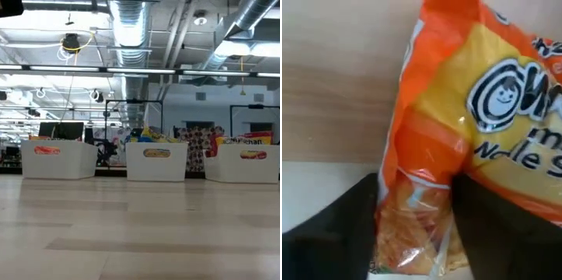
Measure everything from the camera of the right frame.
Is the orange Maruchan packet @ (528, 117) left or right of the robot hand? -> Right, I think.
